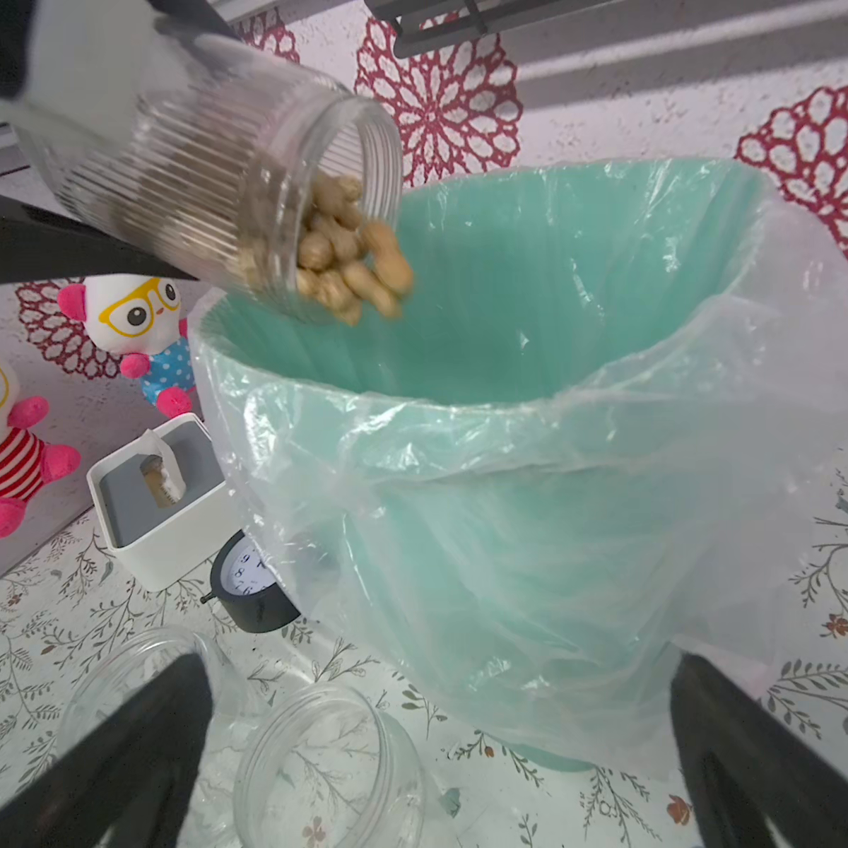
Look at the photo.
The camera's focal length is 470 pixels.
> How far should I advance the hand so its fingertips are level with the tilted jar at (208, 160)? Answer in millimetres. Answer in JSON.
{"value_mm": 97}
> Say whether I should move up or down, in my camera's view, to point at the tilted jar at (208, 160). Answer in JSON.
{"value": "up"}
> In this picture, the tilted jar at (208, 160) is left of the gripper or right? Answer in JSON.
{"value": "left"}
